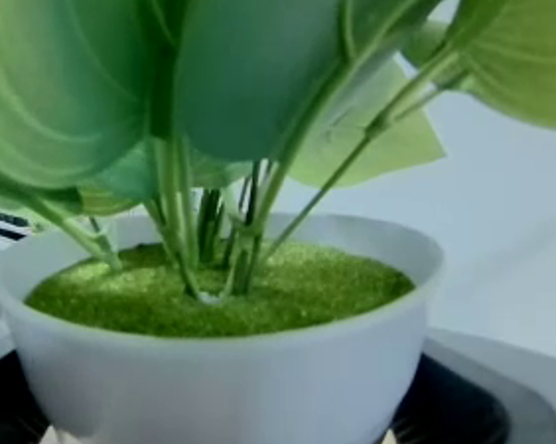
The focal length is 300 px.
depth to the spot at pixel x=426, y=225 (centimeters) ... 77
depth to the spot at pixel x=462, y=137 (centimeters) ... 68
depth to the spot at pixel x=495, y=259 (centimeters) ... 62
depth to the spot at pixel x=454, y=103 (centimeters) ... 69
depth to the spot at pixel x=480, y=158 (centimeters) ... 65
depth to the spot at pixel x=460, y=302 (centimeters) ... 68
